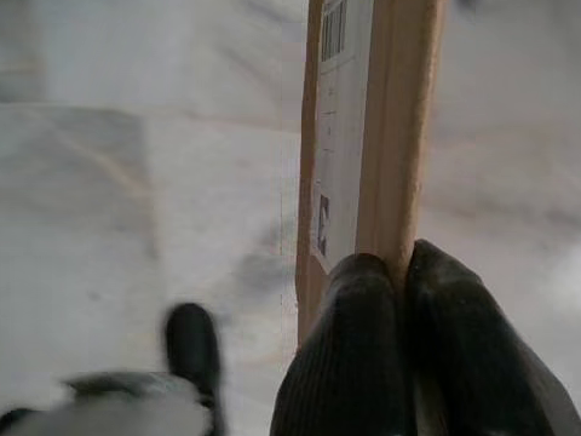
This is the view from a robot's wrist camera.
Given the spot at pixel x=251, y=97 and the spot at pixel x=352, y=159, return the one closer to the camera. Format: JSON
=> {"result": "spot at pixel x=352, y=159"}
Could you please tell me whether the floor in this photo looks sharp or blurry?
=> The floor looks blurry.
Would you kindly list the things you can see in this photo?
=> I can see a brown box with a white label, dark gripper fingers, a pale tiled floor, and a blurry dark shoe-like shape with something greyish beside it.
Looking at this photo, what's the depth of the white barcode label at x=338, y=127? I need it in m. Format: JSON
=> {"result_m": 0.148}
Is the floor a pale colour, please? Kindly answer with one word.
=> Yes
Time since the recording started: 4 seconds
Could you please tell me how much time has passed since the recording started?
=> 4 seconds have passed since the recording started.
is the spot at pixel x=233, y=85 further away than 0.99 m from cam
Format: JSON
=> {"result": false}
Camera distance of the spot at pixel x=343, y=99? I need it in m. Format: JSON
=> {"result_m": 0.144}
